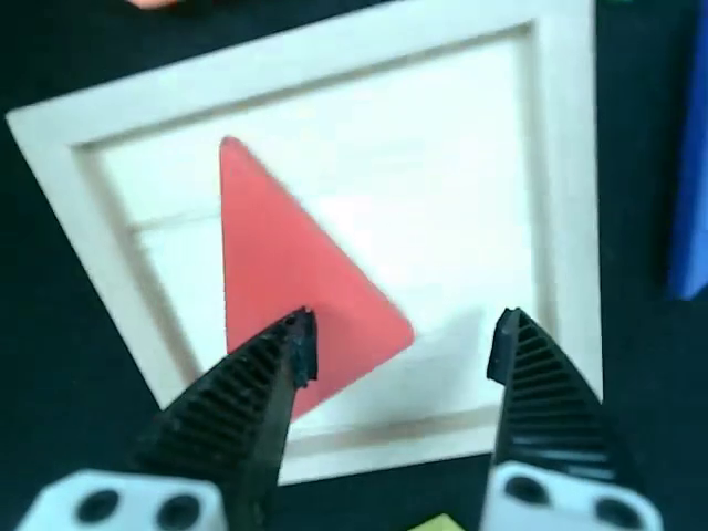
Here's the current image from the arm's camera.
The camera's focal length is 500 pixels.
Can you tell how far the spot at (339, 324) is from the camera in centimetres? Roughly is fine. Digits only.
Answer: 14
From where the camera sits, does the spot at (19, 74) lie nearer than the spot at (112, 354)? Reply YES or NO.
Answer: YES.
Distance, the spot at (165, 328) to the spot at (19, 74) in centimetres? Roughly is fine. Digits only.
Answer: 7
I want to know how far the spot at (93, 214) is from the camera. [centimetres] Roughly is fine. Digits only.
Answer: 13
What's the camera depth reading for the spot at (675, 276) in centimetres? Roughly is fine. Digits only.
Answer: 13
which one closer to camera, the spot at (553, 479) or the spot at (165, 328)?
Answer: spot at (553, 479)
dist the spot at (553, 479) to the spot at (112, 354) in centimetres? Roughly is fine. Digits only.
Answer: 13
